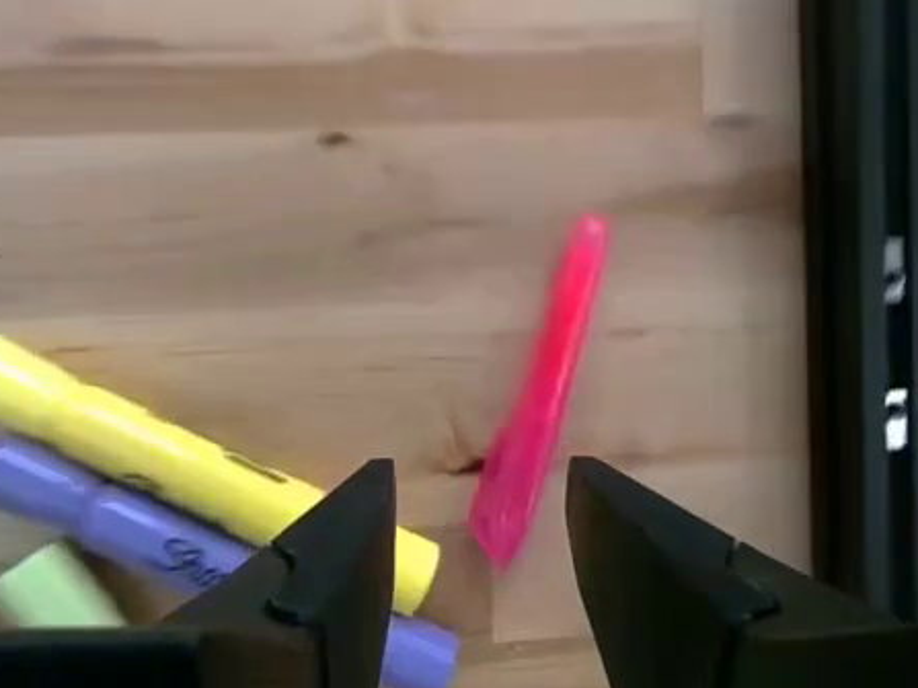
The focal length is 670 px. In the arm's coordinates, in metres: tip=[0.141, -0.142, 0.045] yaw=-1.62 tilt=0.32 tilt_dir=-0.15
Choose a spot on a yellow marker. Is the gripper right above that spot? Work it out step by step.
Yellow marker: pixel (167, 463)
Spot straight below the gripper: (457, 429)
Gap right in the picture ≈ -0.069 m
Gap up in the picture ≈ -0.005 m
Picture right, in the arm's axes = (cos(yaw), sin(yaw)) = (cos(-1.62), sin(-1.62)) = (-0.049, -0.999)
Picture up, in the arm's axes = (-sin(yaw), cos(yaw)) = (0.999, -0.049)
Move = gap right × picture right + gap up × picture up = -0.069 × (-0.049, -0.999) + (-0.005) × (0.999, -0.049) = (-0.002, 0.069) m
Goal = tip + move = (0.141, -0.142) + (-0.002, 0.069) = (0.139, -0.073) m
Length of the move = √((-0.002)² + 0.069²) = 0.069 m
Lined up (within 0.02 m)? 0.069 ≥ 0.02, so no
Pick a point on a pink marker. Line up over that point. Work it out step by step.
Pink marker: pixel (534, 403)
Spot straight below the gripper: (457, 429)
Gap right in the picture ≈ 0.020 m
Gap up in the picture ≈ 0.007 m
Picture right, in the arm's axes = (cos(yaw), sin(yaw)) = (cos(-1.62), sin(-1.62)) = (-0.049, -0.999)
Picture up, in the arm's axes = (-sin(yaw), cos(yaw)) = (0.999, -0.049)
Move = gap right × picture right + gap up × picture up = 0.020 × (-0.049, -0.999) + 0.007 × (0.999, -0.049) = (0.006, -0.020) m
Goal = tip + move = (0.141, -0.142) + (0.006, -0.020) = (0.147, -0.162) m
Length of the move = √(0.006² + (-0.020)²) = 0.021 m
Lined up before the move (within 0.02 m)? 0.021 ≥ 0.02, so no
